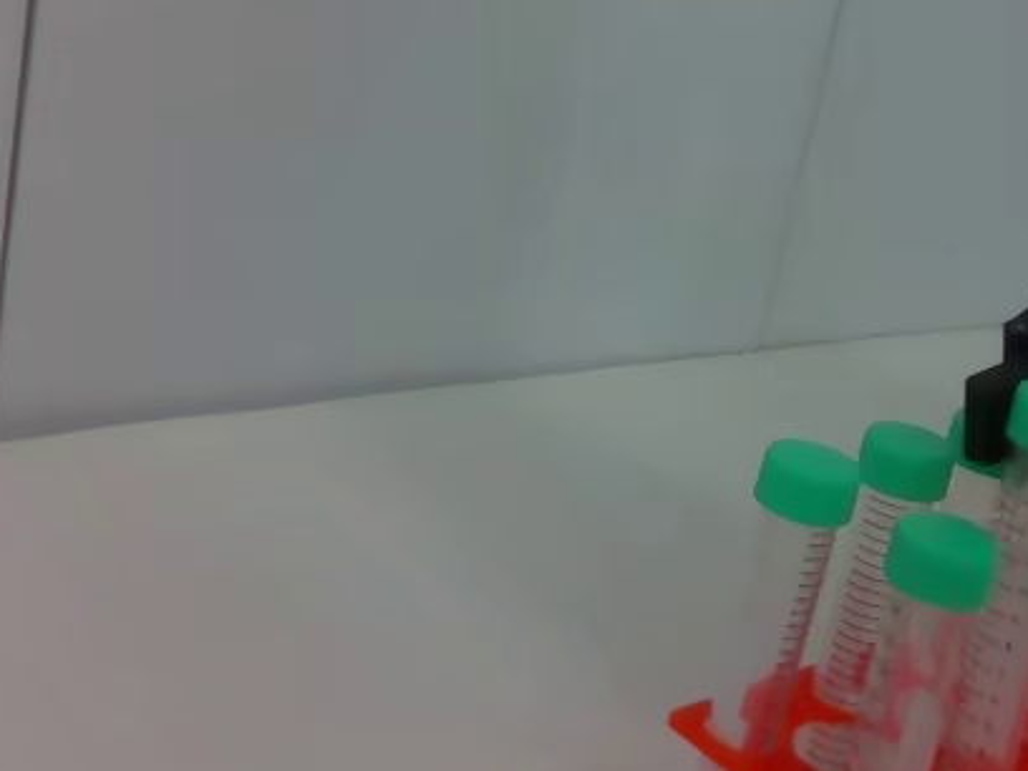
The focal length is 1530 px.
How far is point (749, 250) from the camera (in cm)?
73.8
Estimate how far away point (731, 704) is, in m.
0.332
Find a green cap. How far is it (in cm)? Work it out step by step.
Position in the image: (807, 485)
Opposite edges: (762, 470), (854, 497)
Span in the image = √((854 − 762)² + (497 − 470)²) = 96 px
True span ≈ 1.9 cm
Depth = focal length × true span / span in the image = 1530 × 1.9 / 96 = 30.3 cm
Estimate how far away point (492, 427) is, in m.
0.614
